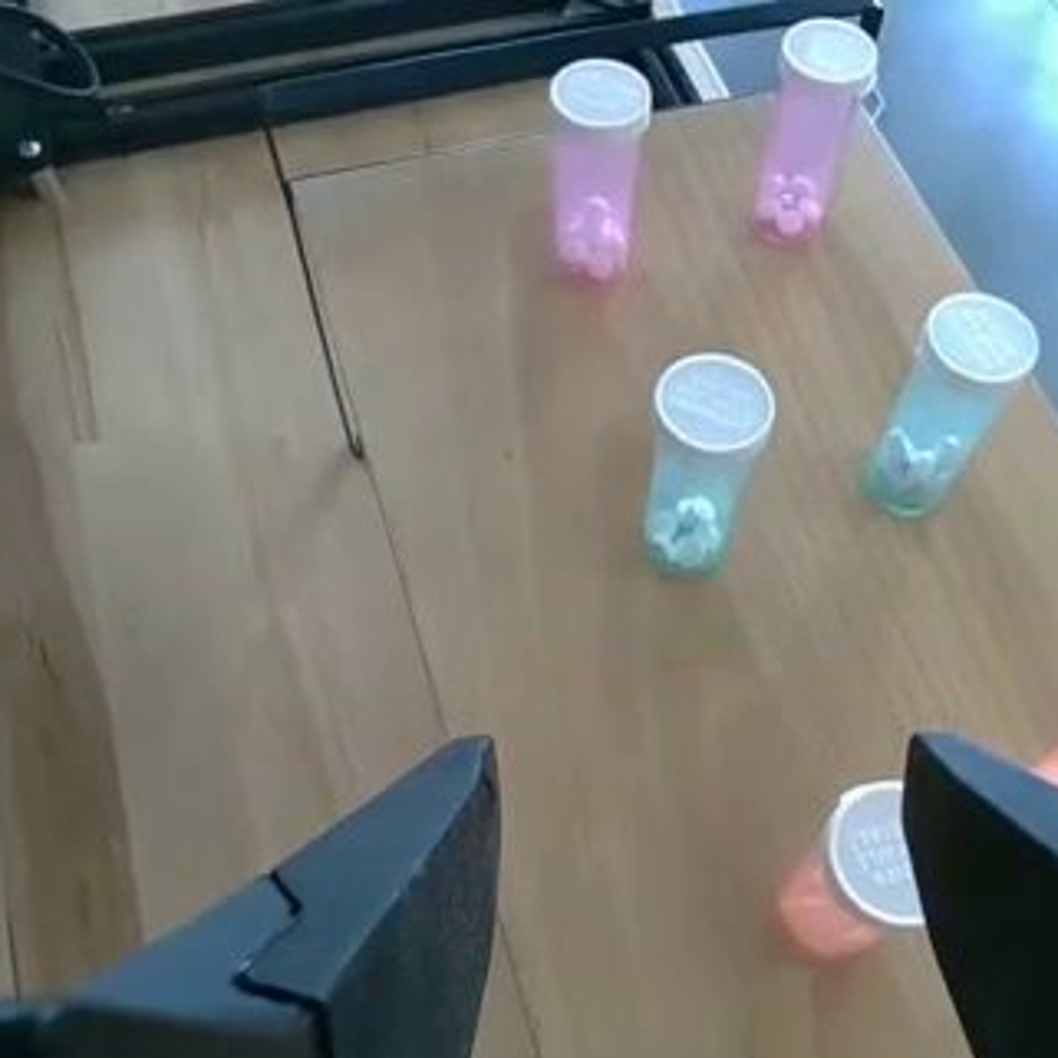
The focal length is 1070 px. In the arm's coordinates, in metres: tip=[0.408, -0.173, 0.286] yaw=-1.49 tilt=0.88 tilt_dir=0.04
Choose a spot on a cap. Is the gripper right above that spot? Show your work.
Cap: pixel (865, 835)
Going straight down, the gripper lands at: (630, 1003)
Offset right in the image: about 0.038 m
Offset up in the image: about 0.019 m
Image right, in the arm's axes = (cos(yaw), sin(yaw)) = (cos(-1.49), sin(-1.49)) = (0.081, -0.997)
Image up, in the arm's axes = (-sin(yaw), cos(yaw)) = (0.997, 0.081)
Move = offset right * image right + offset up * image up = 0.038 * (0.081, -0.997) + 0.019 * (0.997, 0.081) = (0.022, -0.036) m
Goal = tip + move = (0.408, -0.173) + (0.022, -0.036) = (0.430, -0.209) m
Length of the move = sqrt(0.022^2 + (-0.036)^2) = 0.042 m
Lined up (within 0.02 m)? 0.042 >= 0.02, so no
